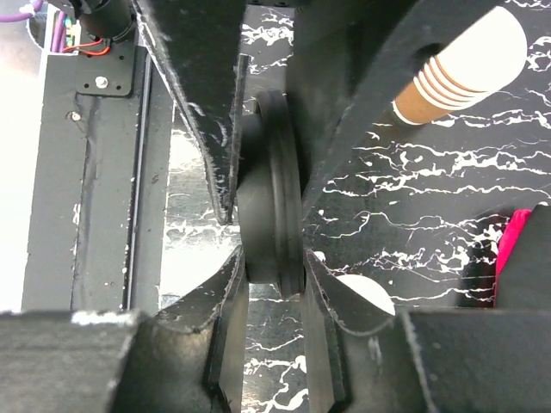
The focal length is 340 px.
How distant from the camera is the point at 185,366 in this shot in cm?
5.2

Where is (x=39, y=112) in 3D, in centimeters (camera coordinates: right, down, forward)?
(-30.3, -12.4, 42.2)

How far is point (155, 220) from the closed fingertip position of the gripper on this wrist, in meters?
0.316

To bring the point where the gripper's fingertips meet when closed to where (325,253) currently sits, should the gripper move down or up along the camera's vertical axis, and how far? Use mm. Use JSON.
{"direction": "down", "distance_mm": 36}

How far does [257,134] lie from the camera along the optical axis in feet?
0.372

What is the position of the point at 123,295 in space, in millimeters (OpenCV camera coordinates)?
(-190, 104, 409)

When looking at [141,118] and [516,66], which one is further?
[141,118]

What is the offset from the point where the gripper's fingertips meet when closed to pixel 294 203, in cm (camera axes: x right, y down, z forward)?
(0.7, -2.2, -3.9)

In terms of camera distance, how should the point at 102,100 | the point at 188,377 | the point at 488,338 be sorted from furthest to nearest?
the point at 102,100 > the point at 188,377 > the point at 488,338

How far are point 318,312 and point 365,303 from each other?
14 millimetres

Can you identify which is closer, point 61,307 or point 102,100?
point 61,307

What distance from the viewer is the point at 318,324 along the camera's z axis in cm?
8.0

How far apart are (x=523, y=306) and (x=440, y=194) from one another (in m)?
0.161

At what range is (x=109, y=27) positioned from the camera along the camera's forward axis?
40.1cm

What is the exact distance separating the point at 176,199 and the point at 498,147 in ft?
1.429

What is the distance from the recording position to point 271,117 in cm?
11.4

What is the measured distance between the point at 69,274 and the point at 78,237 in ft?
0.150

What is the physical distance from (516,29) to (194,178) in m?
0.374

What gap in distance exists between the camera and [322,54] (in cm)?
9.6

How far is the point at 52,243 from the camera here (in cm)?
40.7

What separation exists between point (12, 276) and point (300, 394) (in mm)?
378

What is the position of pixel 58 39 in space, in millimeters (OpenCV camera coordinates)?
(-287, -222, 433)

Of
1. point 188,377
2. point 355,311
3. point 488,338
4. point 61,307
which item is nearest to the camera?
point 488,338

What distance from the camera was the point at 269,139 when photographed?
111 mm

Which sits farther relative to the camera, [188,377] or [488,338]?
[188,377]

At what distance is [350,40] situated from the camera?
0.081 metres

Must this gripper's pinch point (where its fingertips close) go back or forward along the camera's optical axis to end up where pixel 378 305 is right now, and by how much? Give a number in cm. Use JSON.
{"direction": "forward", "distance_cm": 18.5}
